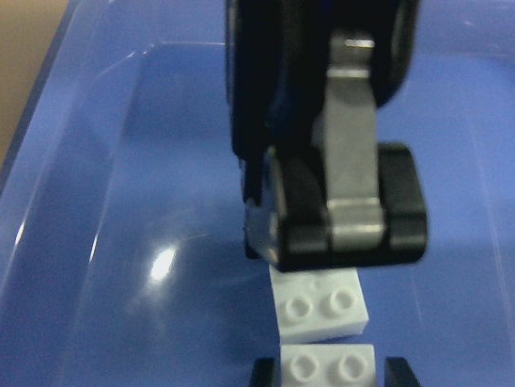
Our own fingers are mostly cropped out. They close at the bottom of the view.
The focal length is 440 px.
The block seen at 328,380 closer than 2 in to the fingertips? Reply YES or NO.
YES
